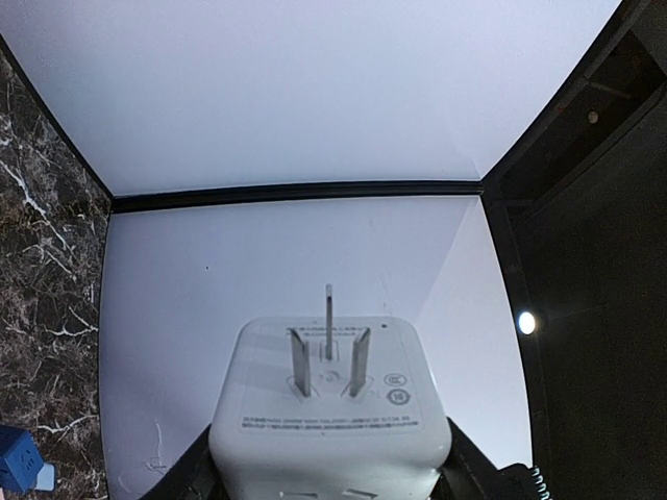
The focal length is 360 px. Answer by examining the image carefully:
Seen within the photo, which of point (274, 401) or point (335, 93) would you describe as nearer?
point (274, 401)

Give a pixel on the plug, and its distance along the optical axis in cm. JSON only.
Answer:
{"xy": [328, 418], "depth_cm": 7.6}

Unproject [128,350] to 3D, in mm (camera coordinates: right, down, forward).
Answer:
(-424, 215, 676)

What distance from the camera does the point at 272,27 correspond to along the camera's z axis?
1.416ft

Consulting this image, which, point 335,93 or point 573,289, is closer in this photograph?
point 335,93

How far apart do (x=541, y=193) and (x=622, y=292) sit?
39.54 inches

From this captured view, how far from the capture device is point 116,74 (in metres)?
0.445

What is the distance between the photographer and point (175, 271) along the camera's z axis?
75.9 cm

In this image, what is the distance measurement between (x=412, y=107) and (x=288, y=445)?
2.161 feet

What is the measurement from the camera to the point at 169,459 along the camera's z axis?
602 mm

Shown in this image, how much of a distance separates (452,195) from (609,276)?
1.647 meters

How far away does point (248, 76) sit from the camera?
514mm

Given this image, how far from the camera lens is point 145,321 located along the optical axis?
706mm

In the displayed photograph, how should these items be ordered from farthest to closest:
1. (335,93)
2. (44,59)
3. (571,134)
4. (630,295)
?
(571,134) → (630,295) → (335,93) → (44,59)

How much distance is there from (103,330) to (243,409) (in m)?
0.780

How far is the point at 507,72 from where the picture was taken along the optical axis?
528 mm

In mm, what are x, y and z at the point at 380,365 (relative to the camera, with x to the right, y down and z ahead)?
(15, 30, 92)

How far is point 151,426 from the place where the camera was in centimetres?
62.3
